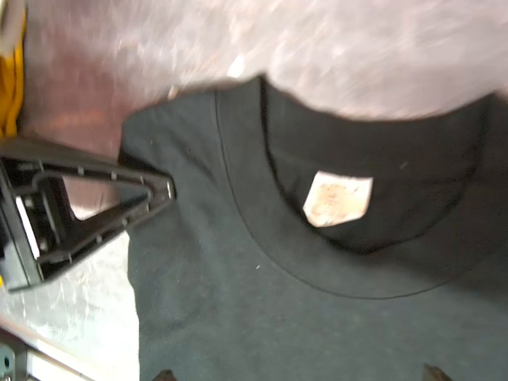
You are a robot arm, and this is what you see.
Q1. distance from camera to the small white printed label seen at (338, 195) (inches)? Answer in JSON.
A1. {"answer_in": 6.7}

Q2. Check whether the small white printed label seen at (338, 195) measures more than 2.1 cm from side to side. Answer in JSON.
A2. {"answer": true}

